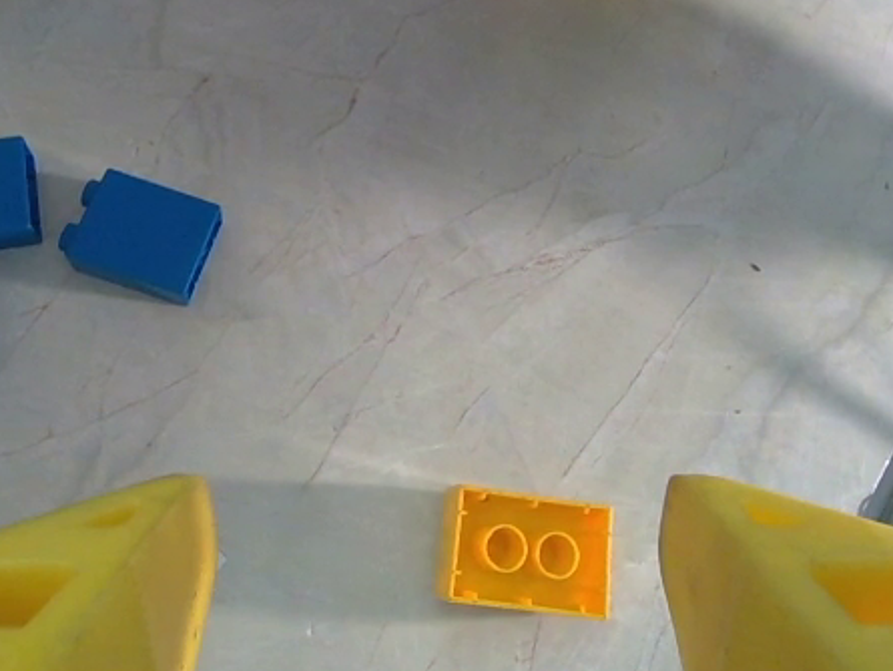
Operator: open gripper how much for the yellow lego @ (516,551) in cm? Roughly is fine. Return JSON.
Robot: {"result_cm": 3}
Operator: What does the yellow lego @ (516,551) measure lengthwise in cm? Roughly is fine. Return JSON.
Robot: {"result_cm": 5}
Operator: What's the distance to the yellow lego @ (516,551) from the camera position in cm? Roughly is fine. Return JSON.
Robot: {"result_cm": 23}
